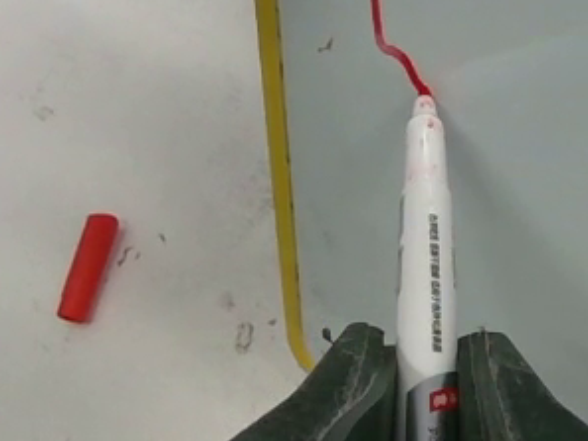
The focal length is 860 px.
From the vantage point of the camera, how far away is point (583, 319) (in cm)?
19.6

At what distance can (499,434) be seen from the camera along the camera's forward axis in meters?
0.091

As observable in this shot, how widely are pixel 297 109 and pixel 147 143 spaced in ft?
0.550

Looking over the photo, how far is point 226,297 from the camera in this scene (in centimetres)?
32.8

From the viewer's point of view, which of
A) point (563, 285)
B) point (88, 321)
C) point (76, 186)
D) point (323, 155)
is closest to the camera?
point (563, 285)

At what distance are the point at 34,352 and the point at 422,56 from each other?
22.1cm

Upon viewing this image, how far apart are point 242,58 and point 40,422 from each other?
0.163 metres

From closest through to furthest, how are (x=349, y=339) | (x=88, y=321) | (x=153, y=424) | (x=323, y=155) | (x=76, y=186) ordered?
(x=349, y=339)
(x=323, y=155)
(x=153, y=424)
(x=88, y=321)
(x=76, y=186)

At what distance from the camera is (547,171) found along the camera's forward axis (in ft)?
0.587

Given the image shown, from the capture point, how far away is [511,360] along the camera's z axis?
0.119 meters

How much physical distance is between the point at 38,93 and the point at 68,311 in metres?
0.109

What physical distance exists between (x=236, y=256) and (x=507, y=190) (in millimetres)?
162

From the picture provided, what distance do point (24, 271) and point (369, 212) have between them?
7.52 inches

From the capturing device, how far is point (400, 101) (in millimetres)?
191

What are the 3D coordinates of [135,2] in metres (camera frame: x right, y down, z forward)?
(-0.068, -0.097, 0.401)

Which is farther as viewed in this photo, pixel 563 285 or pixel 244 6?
pixel 244 6

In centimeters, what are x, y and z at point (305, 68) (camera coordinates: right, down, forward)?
(0.3, -3.5, 20.1)

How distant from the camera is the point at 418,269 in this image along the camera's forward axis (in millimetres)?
142

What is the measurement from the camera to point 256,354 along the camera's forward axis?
0.315 metres

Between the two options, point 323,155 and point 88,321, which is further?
point 88,321

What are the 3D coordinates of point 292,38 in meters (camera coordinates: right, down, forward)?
(0.000, -0.041, 0.198)

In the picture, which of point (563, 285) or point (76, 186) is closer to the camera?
point (563, 285)

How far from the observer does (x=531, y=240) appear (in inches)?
7.55
